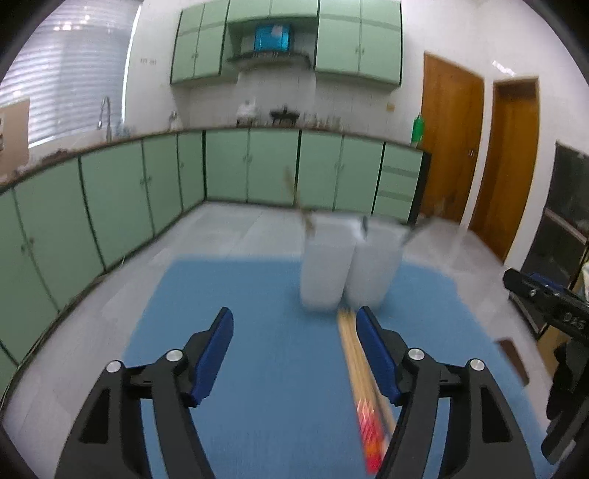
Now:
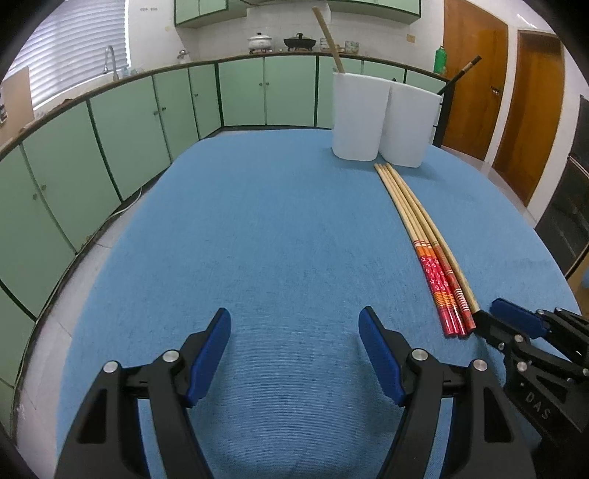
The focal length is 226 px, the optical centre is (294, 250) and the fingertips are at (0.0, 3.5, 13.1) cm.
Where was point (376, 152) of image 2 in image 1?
[339, 297]
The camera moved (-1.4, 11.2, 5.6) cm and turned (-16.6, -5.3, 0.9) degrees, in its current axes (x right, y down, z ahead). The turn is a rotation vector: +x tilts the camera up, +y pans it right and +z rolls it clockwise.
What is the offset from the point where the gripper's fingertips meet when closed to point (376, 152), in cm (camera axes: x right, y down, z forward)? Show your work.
In image 1: (339, 297)
Lens distortion: too large to triangulate
Estimated depth ≈ 28.5 cm
Right of the camera ≈ 11.6 cm
Down from the camera ≈ -14.0 cm
Offset = (right, down, depth) - fingertips = (11.6, -14.0, 28.5) - (0.0, 3.5, 13.1) = (11.6, -17.5, 15.4) cm
Would closing now pinch that exact spot? no
